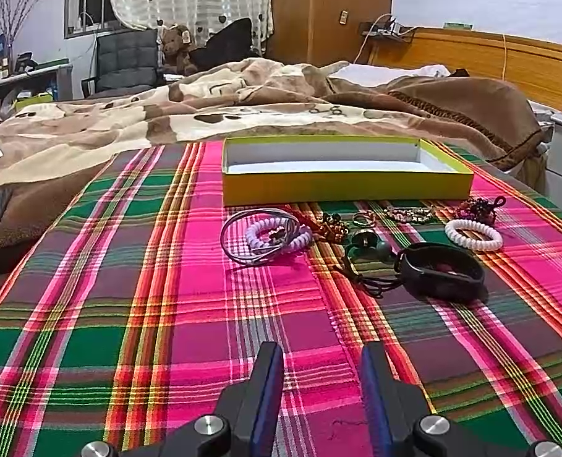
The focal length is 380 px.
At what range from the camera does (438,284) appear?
23.8 cm

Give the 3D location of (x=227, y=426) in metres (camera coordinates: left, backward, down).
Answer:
(0.013, -0.075, 0.043)

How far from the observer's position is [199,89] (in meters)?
1.40

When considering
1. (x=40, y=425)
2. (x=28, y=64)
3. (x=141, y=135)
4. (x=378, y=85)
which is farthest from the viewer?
(x=28, y=64)

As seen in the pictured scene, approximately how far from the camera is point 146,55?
2.33 meters

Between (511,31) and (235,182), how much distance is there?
1.65 meters

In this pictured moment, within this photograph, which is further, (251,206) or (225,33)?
(225,33)

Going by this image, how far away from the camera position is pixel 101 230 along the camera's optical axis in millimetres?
329

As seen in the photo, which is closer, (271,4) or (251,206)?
(251,206)

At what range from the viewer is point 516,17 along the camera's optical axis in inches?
49.69

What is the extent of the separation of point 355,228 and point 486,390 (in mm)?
195

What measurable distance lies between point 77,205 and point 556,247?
0.51 meters

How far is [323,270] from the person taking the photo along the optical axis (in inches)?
10.76

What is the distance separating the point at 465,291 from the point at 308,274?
0.364ft

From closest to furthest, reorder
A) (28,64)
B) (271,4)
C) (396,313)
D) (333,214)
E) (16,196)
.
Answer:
1. (396,313)
2. (333,214)
3. (16,196)
4. (28,64)
5. (271,4)

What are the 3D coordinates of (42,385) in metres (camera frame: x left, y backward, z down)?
(0.134, -0.166, 0.082)

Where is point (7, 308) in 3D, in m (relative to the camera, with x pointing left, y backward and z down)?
(0.202, -0.219, 0.053)

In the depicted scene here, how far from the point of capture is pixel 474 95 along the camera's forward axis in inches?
39.16

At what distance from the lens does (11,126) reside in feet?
3.17

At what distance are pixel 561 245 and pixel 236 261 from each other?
320 millimetres

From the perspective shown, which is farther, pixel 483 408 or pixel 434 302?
pixel 434 302

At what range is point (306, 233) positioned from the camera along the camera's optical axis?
0.31 metres

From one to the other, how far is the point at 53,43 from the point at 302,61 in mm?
1802
